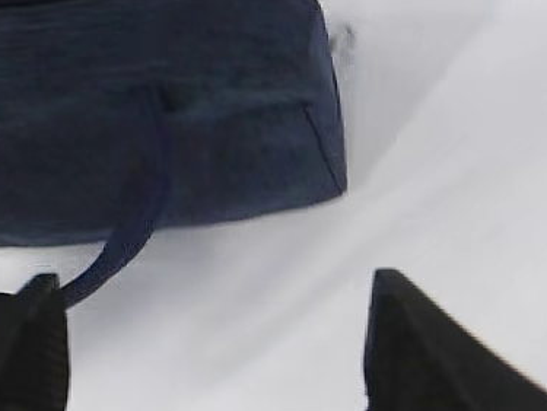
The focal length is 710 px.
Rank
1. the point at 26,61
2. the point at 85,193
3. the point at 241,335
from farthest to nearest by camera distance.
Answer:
the point at 241,335, the point at 85,193, the point at 26,61

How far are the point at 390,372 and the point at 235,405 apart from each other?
0.315 metres

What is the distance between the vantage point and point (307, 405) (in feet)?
1.311

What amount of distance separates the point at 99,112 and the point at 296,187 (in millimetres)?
134

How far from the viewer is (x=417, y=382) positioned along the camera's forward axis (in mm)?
95

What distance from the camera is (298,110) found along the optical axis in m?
0.280

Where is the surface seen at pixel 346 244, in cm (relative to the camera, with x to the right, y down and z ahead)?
(4.1, 2.2, 41.5)

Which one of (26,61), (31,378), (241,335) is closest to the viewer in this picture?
(31,378)

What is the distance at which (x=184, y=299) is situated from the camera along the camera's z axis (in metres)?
0.421

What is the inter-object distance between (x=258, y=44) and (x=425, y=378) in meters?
0.179

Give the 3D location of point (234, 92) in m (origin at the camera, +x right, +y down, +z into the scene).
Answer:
(-0.014, -0.041, 0.256)

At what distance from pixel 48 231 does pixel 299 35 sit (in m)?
0.169

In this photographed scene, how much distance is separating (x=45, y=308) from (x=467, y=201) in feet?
1.115

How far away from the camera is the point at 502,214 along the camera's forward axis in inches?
16.02

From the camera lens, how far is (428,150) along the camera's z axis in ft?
1.380

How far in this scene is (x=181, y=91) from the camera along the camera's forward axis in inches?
9.88

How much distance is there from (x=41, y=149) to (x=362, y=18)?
0.246 meters

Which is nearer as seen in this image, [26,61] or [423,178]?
[26,61]

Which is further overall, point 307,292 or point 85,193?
point 307,292

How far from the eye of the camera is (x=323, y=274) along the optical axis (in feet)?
1.356

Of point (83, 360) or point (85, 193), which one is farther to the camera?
point (83, 360)

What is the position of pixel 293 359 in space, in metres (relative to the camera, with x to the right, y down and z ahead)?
(0.011, 0.085, 0.406)

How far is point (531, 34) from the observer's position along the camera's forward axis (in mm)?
426
